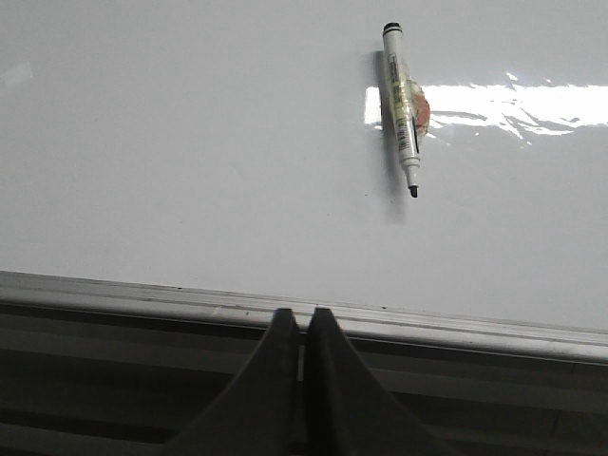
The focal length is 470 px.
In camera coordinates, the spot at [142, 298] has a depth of 31.5 cm.
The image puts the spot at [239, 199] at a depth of 33.8 cm.
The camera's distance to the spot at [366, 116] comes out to 35.8 cm.
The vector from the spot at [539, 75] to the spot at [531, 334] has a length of 19.6 cm.
